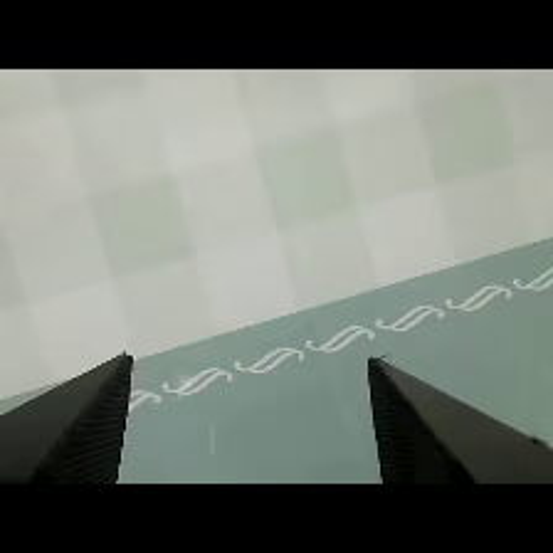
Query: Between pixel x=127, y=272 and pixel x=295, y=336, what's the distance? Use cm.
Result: 8.3 centimetres
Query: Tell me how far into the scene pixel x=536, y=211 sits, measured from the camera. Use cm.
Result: 28.6 centimetres
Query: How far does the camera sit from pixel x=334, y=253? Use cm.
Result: 27.9 centimetres
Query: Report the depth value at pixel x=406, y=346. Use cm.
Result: 28.4 centimetres
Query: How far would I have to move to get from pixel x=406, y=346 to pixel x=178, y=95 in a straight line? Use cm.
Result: 15.8 centimetres
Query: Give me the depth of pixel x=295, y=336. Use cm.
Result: 27.9 centimetres
